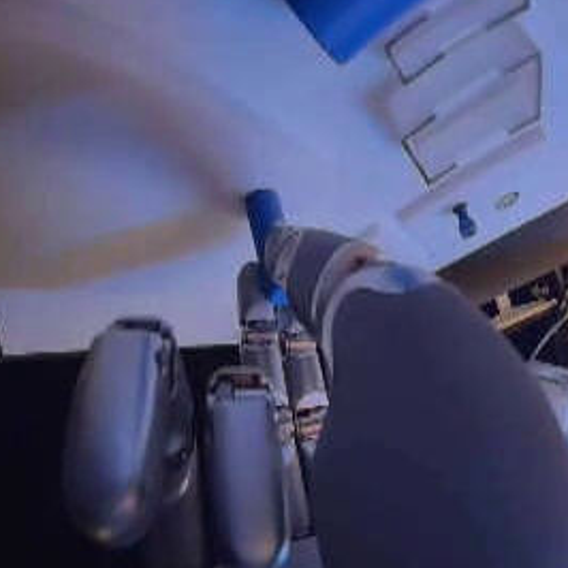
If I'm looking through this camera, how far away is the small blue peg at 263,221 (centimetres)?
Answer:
approximately 13.3 cm
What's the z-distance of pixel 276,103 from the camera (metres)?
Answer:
approximately 0.112 m
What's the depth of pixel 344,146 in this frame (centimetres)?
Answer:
approximately 13.8 cm
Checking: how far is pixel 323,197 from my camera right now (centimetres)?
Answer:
approximately 16.8 cm
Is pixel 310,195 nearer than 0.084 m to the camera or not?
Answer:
no
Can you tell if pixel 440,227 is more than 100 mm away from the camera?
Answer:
yes
